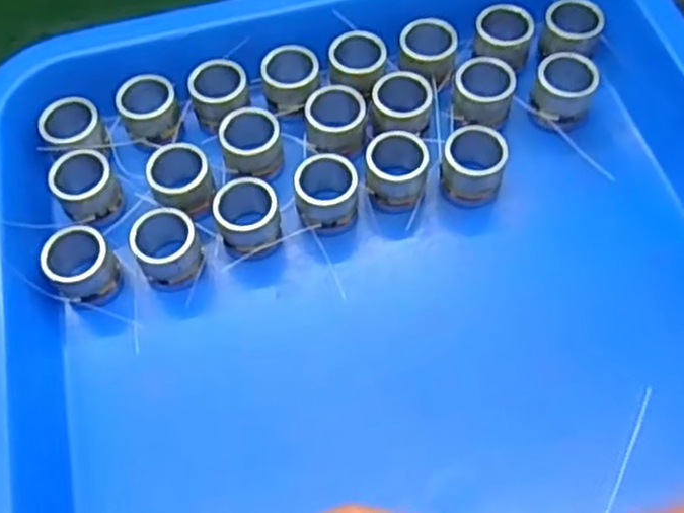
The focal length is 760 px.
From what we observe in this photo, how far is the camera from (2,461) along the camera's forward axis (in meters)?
0.234

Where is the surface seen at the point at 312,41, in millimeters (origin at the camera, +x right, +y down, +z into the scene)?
(-13, -96, 336)

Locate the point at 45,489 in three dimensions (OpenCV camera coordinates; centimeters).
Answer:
(-9.7, 7.6, 24.4)

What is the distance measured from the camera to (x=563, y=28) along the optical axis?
339 mm

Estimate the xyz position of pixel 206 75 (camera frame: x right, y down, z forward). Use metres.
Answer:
(-0.058, -0.078, 0.323)

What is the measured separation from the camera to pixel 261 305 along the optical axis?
296 millimetres

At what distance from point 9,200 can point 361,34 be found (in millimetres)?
162

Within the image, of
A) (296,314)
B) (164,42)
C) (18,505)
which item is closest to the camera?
(18,505)

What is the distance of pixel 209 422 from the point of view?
276 mm

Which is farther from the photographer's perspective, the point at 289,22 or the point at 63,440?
the point at 289,22

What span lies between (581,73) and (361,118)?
0.097 metres

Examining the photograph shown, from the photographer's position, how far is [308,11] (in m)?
0.334

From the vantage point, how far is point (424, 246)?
1.003 feet

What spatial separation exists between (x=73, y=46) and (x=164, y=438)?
0.173 meters

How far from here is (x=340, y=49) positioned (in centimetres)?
33.0

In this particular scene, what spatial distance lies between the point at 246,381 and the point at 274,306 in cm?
3.1

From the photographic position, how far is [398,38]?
0.332m

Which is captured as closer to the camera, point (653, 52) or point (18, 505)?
point (18, 505)

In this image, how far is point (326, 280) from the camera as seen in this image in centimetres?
30.0

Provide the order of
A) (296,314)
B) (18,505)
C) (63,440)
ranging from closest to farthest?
(18,505) < (63,440) < (296,314)

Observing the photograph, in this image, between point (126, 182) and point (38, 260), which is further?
point (126, 182)

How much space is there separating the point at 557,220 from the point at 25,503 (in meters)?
0.225

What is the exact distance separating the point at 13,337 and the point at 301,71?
0.528ft
